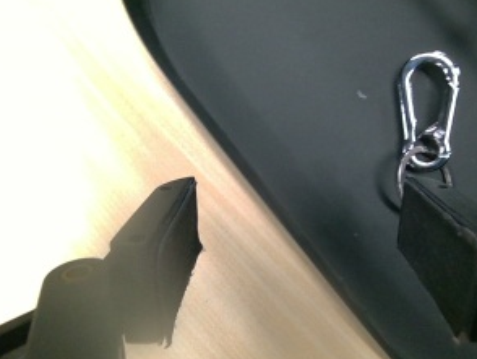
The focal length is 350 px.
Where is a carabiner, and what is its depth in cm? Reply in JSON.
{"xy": [435, 137], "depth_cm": 14.8}
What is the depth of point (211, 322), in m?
0.157
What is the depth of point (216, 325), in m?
0.157
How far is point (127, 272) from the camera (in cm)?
6.8
